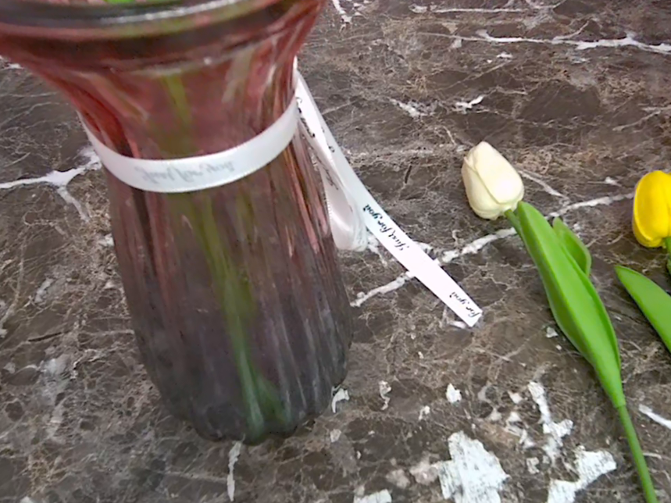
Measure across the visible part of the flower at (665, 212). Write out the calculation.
Physical span ≈ 4.1 cm
Edge pixels: (665, 172), (665, 240)
Apparent span = 240 - 172 = 68 px
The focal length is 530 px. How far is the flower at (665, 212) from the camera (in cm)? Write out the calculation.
Distance from the camera = focal length · physical span / apparent span = 530 · 4.1 / 68 = 32.0 cm
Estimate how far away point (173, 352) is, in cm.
19.9
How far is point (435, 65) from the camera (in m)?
0.435
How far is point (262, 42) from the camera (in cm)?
10.4
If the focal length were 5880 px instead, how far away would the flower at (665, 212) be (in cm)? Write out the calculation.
Distance from the camera = focal length · physical span / apparent span = 5880 · 4.1 / 68 = 354.5 cm
